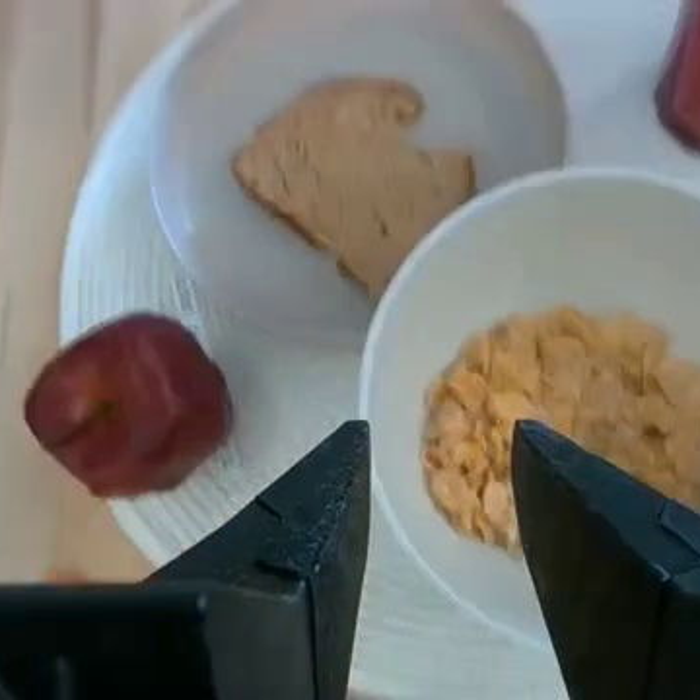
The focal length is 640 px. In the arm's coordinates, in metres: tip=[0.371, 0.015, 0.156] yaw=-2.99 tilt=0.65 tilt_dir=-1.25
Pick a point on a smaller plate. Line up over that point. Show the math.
Smaller plate: at (214, 117)
Going straight down, the gripper lands at: (470, 499)
Error right in the picture ≈ -0.116 m
Error up in the picture ≈ 0.176 m
Picture right, in the arm's axes = (cos(yaw), sin(yaw)) = (cos(-2.99), sin(-2.99)) = (-0.989, -0.151)
Picture up, in the arm's axes = (-sin(yaw), cos(yaw)) = (0.151, -0.989)
Move = error right · picture right + error up · picture up = -0.116 · (-0.989, -0.151) + 0.176 · (0.151, -0.989) = (0.141, -0.157) m
Goal = tip + move = (0.371, 0.015) + (0.141, -0.157) = (0.512, -0.142) m
Length of the move = √(0.141² + (-0.157)²) = 0.211 m
Lined up before the move (within 0.02 m)? 0.211 ≥ 0.02, so no
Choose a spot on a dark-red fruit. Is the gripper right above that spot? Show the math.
Dark-red fruit: at (127, 405)
Going straight down, the gripper lands at: (470, 499)
Error right in the picture ≈ -0.107 m
Error up in the picture ≈ 0.027 m
Picture right, in the arm's axes = (cos(yaw), sin(yaw)) = (cos(-2.99), sin(-2.99)) = (-0.989, -0.151)
Picture up, in the arm's axes = (-sin(yaw), cos(yaw)) = (0.151, -0.989)
Move = error right · picture right + error up · picture up = -0.107 · (-0.989, -0.151) + 0.027 · (0.151, -0.989) = (0.110, -0.011) m
Goal = tip + move = (0.371, 0.015) + (0.110, -0.011) = (0.481, 0.004) m
Length of the move = √(0.110² + (-0.011)²) = 0.111 m
Lined up (within 0.02 m)? 0.111 ≥ 0.02, so no
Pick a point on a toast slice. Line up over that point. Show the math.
Toast slice: at (350, 166)
Going straight down, the gripper lands at: (470, 499)
Error right in the picture ≈ -0.049 m
Error up in the picture ≈ 0.144 m
Picture right, in the arm's axes = (cos(yaw), sin(yaw)) = (cos(-2.99), sin(-2.99)) = (-0.989, -0.151)
Picture up, in the arm's axes = (-sin(yaw), cos(yaw)) = (0.151, -0.989)
Move = error right · picture right + error up · picture up = -0.049 · (-0.989, -0.151) + 0.144 · (0.151, -0.989) = (0.070, -0.135) m
Goal = tip + move = (0.371, 0.015) + (0.070, -0.135) = (0.441, -0.120) m
Length of the move = √(0.070² + (-0.135)²) = 0.152 m
Lined up before the move (within 0.02 m)? 0.152 ≥ 0.02, so no
